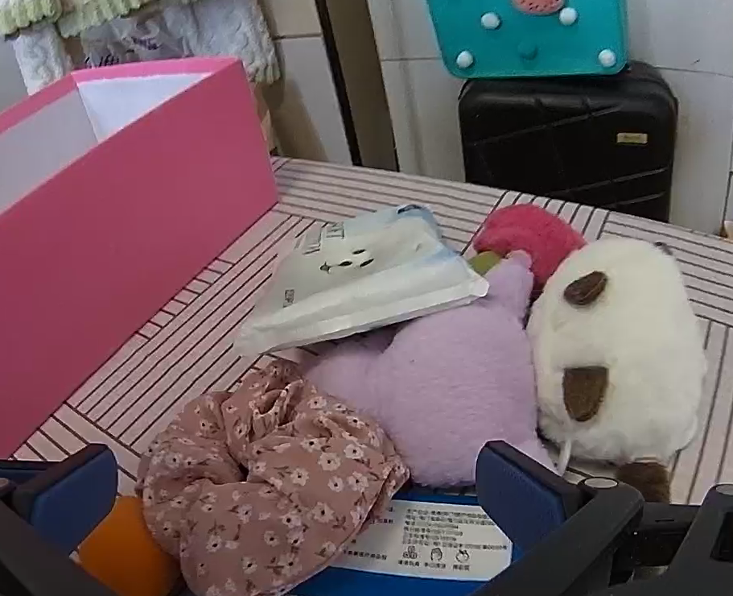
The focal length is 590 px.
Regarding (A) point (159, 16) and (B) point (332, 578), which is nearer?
(B) point (332, 578)

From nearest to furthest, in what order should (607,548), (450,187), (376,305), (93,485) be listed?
1. (607,548)
2. (93,485)
3. (376,305)
4. (450,187)

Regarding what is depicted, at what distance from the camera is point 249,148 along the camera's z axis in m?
0.382

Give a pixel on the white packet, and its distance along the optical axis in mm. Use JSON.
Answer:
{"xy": [361, 281], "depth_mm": 234}

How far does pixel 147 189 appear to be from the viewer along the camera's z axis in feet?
1.033

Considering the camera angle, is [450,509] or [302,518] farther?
[450,509]

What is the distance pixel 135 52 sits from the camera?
4.776 feet

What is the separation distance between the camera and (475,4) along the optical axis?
817 millimetres

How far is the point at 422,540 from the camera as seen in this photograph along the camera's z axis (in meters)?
0.196

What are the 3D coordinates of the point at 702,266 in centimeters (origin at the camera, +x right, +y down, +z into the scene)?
(19.1, -1.8, 30.1)

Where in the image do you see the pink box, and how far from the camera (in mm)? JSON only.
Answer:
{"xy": [80, 273], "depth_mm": 286}

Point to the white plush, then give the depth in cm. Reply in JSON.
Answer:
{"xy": [619, 362], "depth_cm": 18.8}

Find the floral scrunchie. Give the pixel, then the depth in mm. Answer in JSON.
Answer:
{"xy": [265, 507], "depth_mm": 173}

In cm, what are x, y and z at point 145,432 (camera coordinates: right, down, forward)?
(-10.5, 6.4, 27.0)

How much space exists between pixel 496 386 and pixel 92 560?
0.155 metres

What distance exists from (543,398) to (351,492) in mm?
77

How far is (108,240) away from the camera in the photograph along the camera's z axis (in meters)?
0.298

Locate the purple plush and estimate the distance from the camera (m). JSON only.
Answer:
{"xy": [450, 378], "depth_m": 0.212}

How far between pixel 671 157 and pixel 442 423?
0.797 m

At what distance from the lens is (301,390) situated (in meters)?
0.229

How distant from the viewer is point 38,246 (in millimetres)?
260

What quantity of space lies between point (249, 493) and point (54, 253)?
6.67 inches
